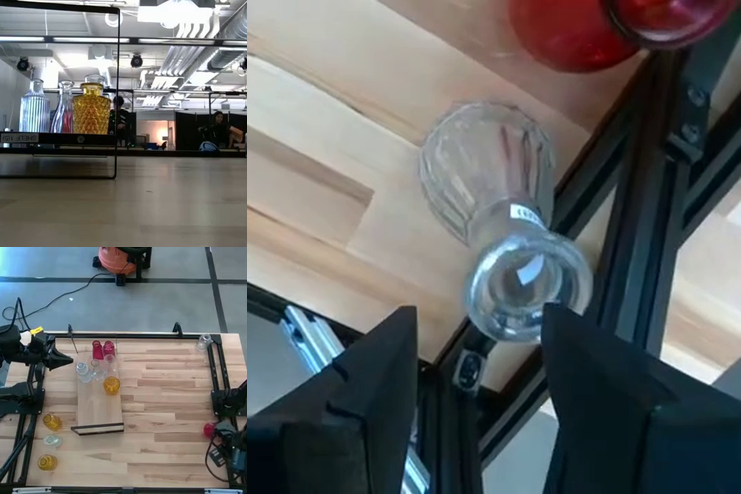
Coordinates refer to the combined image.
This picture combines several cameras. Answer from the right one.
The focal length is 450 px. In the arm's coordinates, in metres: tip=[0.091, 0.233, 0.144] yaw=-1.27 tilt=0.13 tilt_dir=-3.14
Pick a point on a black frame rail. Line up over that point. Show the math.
Black frame rail: at (637, 261)
Spot straight below the gripper: (481, 293)
Offset right in the picture ≈ 0.060 m
Offset up in the picture ≈ -0.013 m (measured parallel to the ground, though from here the point appears above the landing spot)
Picture right, in the arm's axes = (cos(yaw), sin(yaw)) = (cos(-1.27), sin(-1.27)) = (0.296, -0.955)
Picture up, in the arm's axes = (-sin(yaw), cos(yaw)) = (0.955, 0.296)
Move = offset right × picture right + offset up × picture up = 0.060 × (0.296, -0.955) + (-0.013) × (0.955, 0.296) = (0.005, -0.061) m
Goal = tip + move = (0.091, 0.233) + (0.005, -0.061) = (0.096, 0.172) m
Distance to move = √(0.005² + (-0.061)²) = 0.061 m
Lined up to begin with (within 0.02 m)? 0.061 ≥ 0.02, so no
